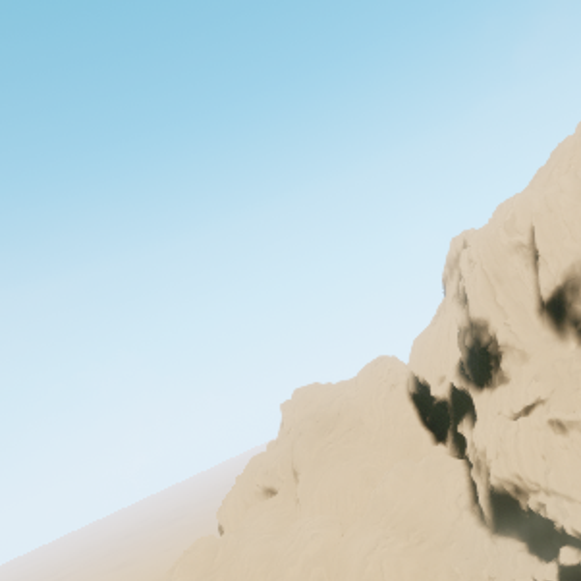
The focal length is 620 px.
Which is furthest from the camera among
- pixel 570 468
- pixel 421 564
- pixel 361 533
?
pixel 361 533

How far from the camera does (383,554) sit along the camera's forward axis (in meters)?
77.7

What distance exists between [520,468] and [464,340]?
16163 millimetres

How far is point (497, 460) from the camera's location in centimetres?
6913

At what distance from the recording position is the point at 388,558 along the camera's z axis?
3037 inches

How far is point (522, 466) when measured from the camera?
6698 cm

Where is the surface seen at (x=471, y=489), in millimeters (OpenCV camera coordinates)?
(22981, 23573, 80841)

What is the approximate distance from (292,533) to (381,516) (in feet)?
39.7

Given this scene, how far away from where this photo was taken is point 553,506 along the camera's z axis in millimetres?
65053

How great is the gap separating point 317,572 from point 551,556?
2690cm

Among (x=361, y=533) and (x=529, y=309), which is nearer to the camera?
(x=529, y=309)

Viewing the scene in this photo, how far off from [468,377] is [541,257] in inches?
788

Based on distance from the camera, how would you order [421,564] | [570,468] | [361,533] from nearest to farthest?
[570,468] → [421,564] → [361,533]

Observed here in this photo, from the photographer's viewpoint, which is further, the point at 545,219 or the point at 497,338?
the point at 497,338

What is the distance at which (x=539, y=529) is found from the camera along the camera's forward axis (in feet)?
230

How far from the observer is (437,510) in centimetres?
8149

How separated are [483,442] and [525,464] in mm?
6700

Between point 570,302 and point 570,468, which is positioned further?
point 570,302

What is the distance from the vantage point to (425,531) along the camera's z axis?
80045 millimetres

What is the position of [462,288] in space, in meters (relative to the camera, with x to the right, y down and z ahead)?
(21.62, -0.77, 76.24)

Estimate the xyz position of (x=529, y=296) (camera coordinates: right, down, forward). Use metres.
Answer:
(27.62, 0.22, 69.73)

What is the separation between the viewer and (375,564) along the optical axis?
253 ft

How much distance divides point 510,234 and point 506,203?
14.7 ft
